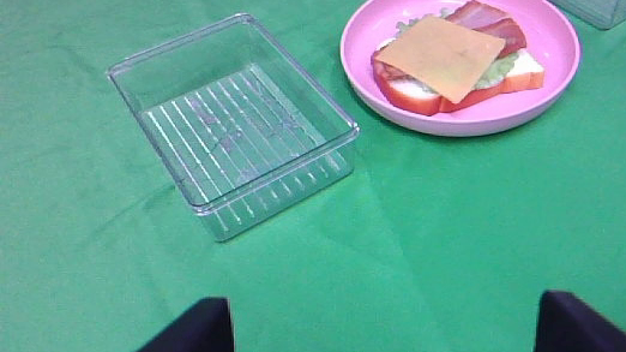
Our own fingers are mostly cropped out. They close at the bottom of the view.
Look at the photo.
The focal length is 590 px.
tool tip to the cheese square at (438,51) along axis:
16.6 in
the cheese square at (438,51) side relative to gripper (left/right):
right
